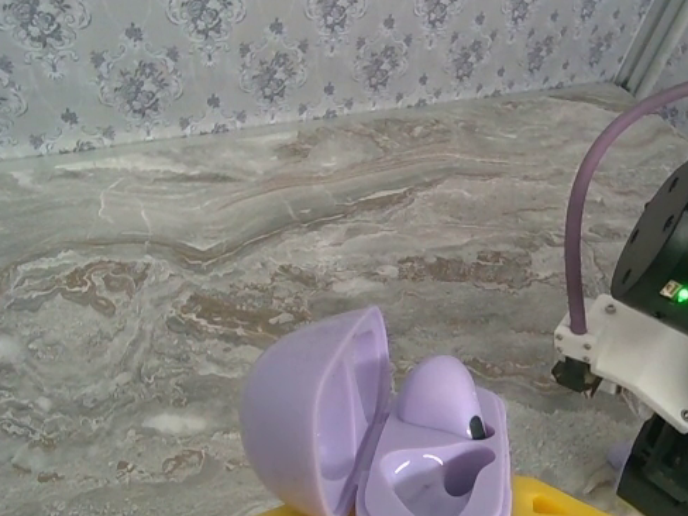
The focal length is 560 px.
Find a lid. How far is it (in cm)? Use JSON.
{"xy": [316, 398], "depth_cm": 6.6}
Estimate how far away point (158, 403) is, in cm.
31.8
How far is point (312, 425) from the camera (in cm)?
6.5
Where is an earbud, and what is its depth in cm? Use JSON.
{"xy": [437, 398], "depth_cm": 8.3}
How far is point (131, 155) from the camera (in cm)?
44.9
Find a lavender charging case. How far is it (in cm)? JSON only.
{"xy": [327, 441], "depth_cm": 6.9}
